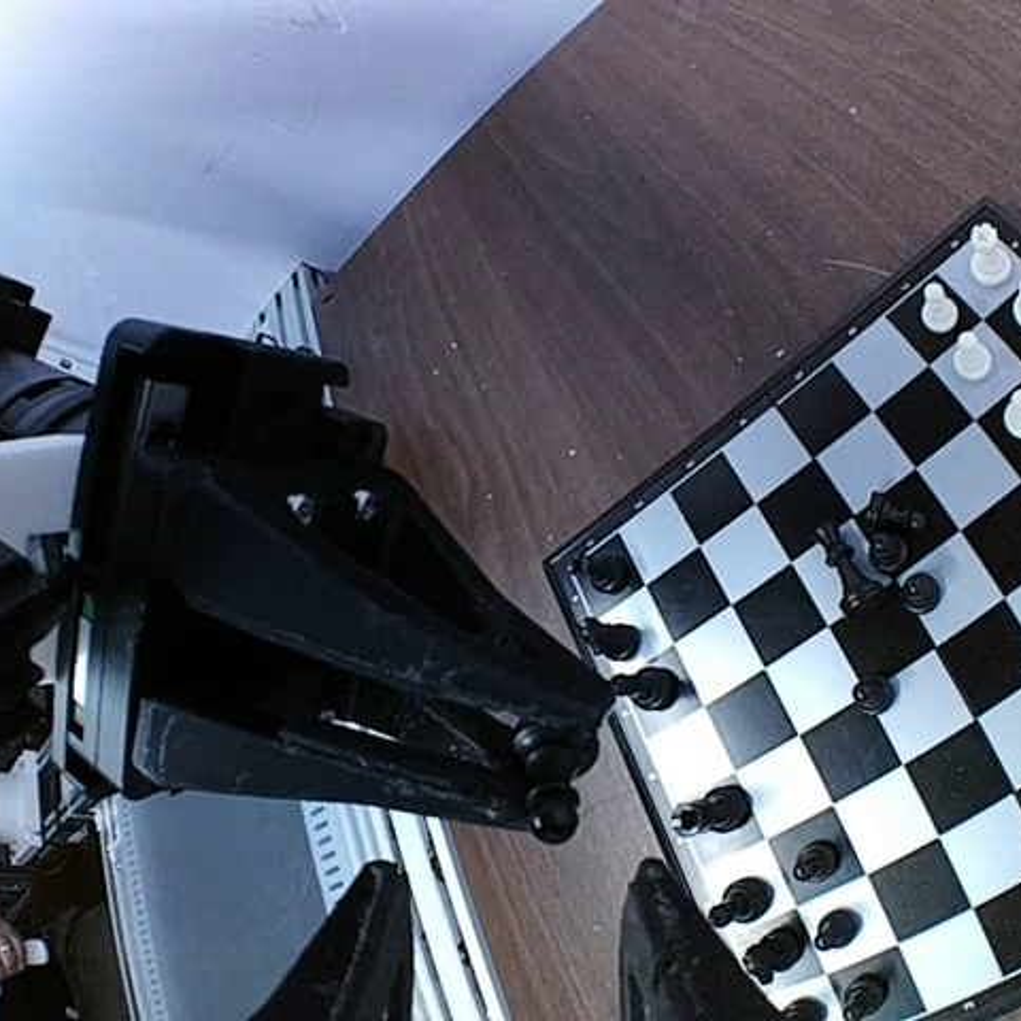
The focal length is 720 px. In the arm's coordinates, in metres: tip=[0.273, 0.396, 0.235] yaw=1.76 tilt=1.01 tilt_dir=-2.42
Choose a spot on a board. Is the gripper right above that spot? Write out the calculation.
Board: pixel (994, 809)
Spot straight below the gripper: (851, 805)
Gap right in the picture ≈ 0.056 m
Gap up in the picture ≈ -0.010 m
Picture right, in the arm's axes = (cos(yaw), sin(yaw)) = (cos(1.76), sin(1.76)) = (-0.188, 0.982)
Picture up, in the arm's axes = (-sin(yaw), cos(yaw)) = (-0.982, -0.188)
Move = gap right × picture right + gap up × picture up = 0.056 × (-0.188, 0.982) + (-0.010) × (-0.982, -0.188) = (-0.001, 0.057) m
New position = tip + move = (0.273, 0.396) + (-0.001, 0.057) = (0.272, 0.453) m
Distance to move = √((-0.001)² + 0.057²) = 0.057 m
Lined up (within 0.02 m)? 0.057 ≥ 0.02, so no
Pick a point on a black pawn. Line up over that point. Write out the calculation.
Black pawn: pixel (749, 898)
Spot straight below the gripper: (851, 805)
Gap right in the picture ≈ -0.041 m
Gap up in the picture ≈ -0.035 m
Picture right, in the arm's axes = (cos(yaw), sin(yaw)) = (cos(1.76), sin(1.76)) = (-0.188, 0.982)
Picture up, in the arm's axes = (-sin(yaw), cos(yaw)) = (-0.982, -0.188)
Move = gap right × picture right + gap up × picture up = -0.041 × (-0.188, 0.982) + (-0.035) × (-0.982, -0.188) = (0.042, -0.034) m
New position = tip + move = (0.273, 0.396) + (0.042, -0.034) = (0.315, 0.362) m
Distance to move = √(0.042² + (-0.034)²) = 0.054 m
Lined up to begin with (within 0.02 m)? 0.054 ≥ 0.02, so no
